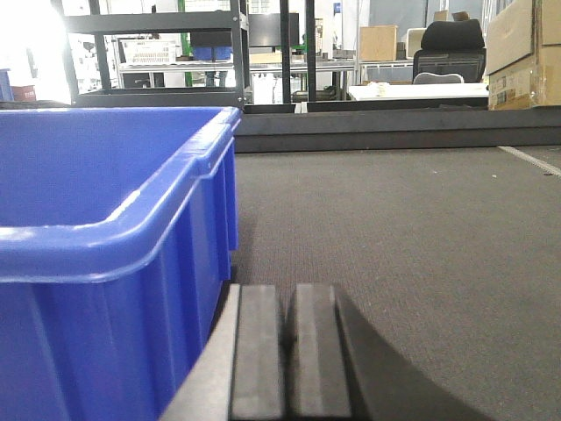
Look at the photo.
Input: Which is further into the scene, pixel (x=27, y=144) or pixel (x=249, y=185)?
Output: pixel (x=249, y=185)
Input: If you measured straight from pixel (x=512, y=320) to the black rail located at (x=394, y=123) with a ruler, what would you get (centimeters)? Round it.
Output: 65
